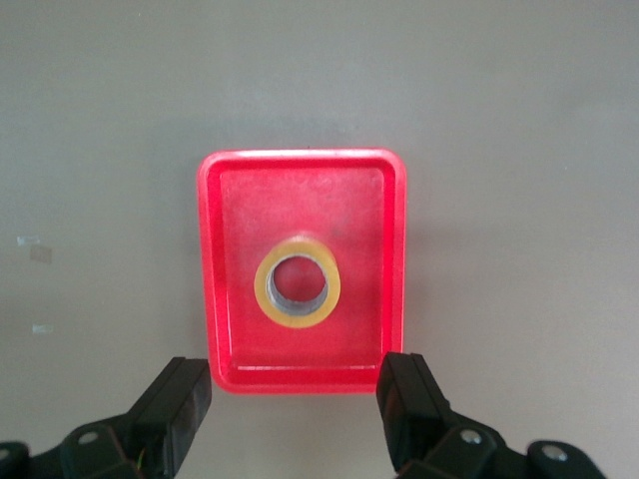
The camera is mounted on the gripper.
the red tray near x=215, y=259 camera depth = 51 centimeters.
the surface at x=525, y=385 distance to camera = 56 centimeters.
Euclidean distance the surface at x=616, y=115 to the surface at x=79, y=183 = 72 centimeters.
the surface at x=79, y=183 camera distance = 52 centimeters.
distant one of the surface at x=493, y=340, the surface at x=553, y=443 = The surface at x=493, y=340.
